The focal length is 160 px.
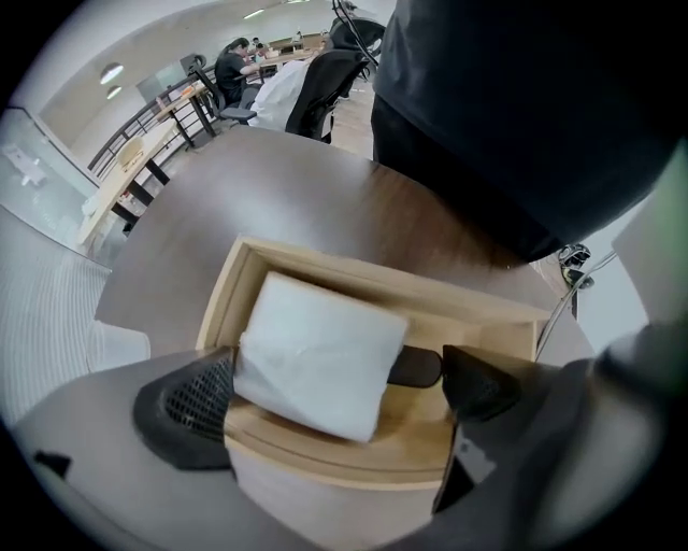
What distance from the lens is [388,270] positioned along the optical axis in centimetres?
7.9

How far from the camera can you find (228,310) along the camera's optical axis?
0.084 metres

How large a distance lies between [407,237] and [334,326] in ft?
0.449

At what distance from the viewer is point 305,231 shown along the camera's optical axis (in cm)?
17.6

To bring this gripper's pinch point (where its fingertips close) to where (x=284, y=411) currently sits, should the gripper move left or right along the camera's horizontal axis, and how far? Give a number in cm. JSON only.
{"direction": "left", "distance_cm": 4.2}

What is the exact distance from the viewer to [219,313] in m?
0.077

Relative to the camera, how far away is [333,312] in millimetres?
91

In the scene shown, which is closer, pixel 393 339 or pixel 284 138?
pixel 393 339

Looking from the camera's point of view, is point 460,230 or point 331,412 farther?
point 460,230

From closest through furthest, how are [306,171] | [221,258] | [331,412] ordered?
[331,412] < [221,258] < [306,171]

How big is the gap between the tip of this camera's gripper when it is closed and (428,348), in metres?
0.080

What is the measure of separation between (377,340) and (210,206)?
0.278m

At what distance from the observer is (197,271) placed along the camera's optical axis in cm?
16.0

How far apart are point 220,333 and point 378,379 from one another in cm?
10.1

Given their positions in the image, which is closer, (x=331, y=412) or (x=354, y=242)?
(x=331, y=412)

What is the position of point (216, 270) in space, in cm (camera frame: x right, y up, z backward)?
(-14.8, 0.3, -16.1)

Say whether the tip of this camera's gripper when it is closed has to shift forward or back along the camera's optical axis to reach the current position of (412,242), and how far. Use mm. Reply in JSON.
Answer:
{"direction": "forward", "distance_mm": 63}

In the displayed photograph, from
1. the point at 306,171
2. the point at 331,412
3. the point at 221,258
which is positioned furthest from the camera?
the point at 306,171

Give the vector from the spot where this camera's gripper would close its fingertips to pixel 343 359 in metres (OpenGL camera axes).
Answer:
(-0.008, 0.006, 0.027)

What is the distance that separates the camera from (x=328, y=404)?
2.94 inches

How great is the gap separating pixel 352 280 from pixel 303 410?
8.0cm

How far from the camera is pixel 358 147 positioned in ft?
3.906

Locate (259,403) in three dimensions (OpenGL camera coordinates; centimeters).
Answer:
(-5.0, -7.7, -7.5)

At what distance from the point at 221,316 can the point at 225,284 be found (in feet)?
0.064

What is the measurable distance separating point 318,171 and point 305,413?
259mm

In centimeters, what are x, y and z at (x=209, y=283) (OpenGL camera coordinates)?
(-15.6, -1.2, -15.6)

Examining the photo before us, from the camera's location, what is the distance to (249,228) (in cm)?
17.8
